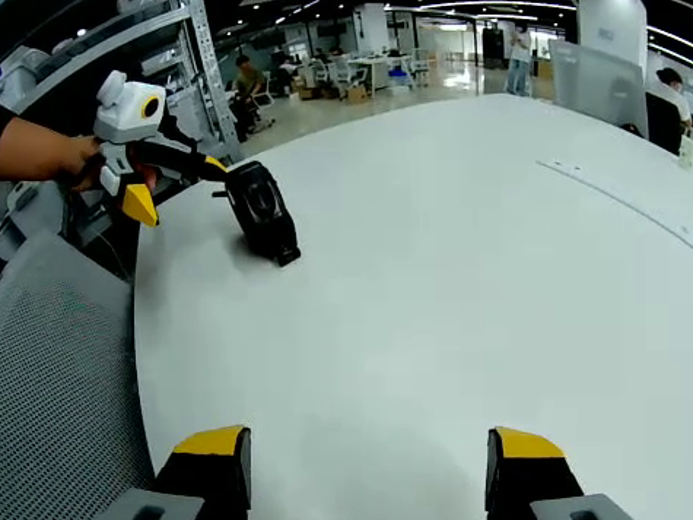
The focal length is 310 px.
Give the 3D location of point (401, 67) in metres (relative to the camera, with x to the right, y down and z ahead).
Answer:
(0.758, -2.861, 3.893)

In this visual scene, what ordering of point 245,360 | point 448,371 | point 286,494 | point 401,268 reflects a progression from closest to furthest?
point 286,494
point 448,371
point 245,360
point 401,268

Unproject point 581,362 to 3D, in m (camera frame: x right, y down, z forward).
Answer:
(0.154, 0.066, 0.152)

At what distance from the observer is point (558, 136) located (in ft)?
1.486

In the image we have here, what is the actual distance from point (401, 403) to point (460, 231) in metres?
0.173

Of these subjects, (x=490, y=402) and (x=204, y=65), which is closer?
(x=490, y=402)

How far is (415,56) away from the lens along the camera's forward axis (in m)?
4.134

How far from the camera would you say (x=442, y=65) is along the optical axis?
14.486 ft

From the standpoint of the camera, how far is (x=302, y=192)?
397mm

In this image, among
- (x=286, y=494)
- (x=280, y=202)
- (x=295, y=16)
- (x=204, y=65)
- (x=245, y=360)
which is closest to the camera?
(x=286, y=494)

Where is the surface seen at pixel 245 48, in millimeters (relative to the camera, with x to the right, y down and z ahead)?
(-1922, -3892, 4516)

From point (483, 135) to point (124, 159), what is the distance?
0.526 m

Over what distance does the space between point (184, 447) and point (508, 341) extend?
191 millimetres

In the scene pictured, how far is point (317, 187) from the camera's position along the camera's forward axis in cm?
39.7

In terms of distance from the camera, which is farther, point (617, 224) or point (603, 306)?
point (617, 224)

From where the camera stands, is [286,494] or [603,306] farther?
[603,306]

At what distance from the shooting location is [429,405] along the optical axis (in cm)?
16.0

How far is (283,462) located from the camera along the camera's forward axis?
150 millimetres

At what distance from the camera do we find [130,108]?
222mm

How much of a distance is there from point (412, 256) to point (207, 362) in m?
0.191

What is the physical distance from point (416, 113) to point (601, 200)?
1.520 ft

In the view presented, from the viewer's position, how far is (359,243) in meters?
0.287
